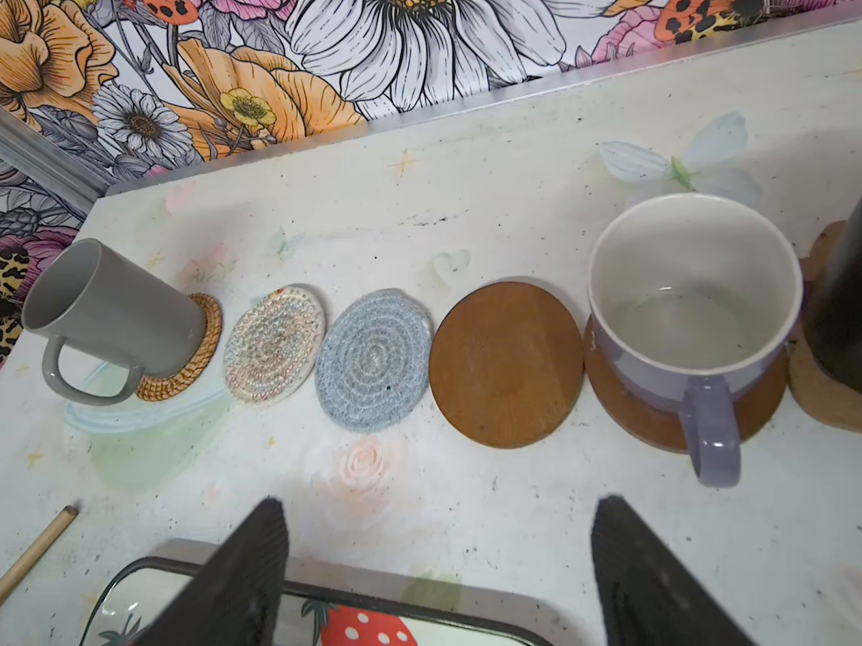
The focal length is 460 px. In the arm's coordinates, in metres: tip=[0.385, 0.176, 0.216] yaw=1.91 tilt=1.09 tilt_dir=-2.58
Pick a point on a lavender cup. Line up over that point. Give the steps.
Lavender cup: pixel (693, 288)
Going straight down, the gripper lands at: (576, 559)
Offset right in the picture ≈ 0.095 m
Offset up in the picture ≈ 0.130 m
Picture right, in the arm's axes = (cos(yaw), sin(yaw)) = (cos(1.91), sin(1.91)) = (-0.333, 0.943)
Picture up, in the arm's axes = (-sin(yaw), cos(yaw)) = (-0.943, -0.333)
Move = offset right × picture right + offset up × picture up = 0.095 × (-0.333, 0.943) + 0.130 × (-0.943, -0.333) = (-0.154, 0.046) m
New position = tip + move = (0.385, 0.176) + (-0.154, 0.046) = (0.231, 0.222) m
Distance to move = √((-0.154)² + 0.046²) = 0.161 m
Lined up before moving (within 0.02 m)? 0.161 ≥ 0.02, so no
